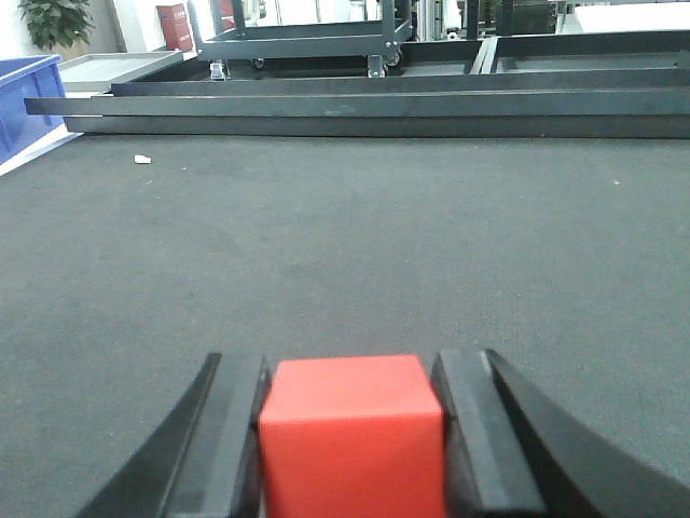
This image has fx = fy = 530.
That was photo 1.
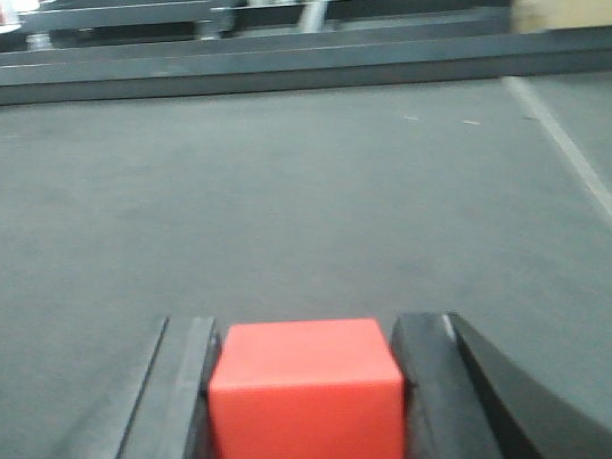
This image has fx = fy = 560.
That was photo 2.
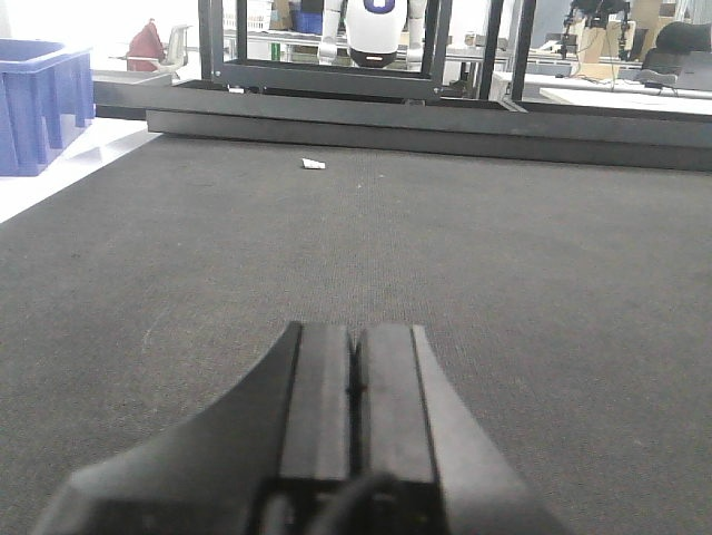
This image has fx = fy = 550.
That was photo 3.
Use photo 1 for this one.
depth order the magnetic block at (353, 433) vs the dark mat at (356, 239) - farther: The dark mat.
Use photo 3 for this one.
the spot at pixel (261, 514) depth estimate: 2.4 inches.
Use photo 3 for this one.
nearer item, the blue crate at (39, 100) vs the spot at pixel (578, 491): The spot at pixel (578, 491).
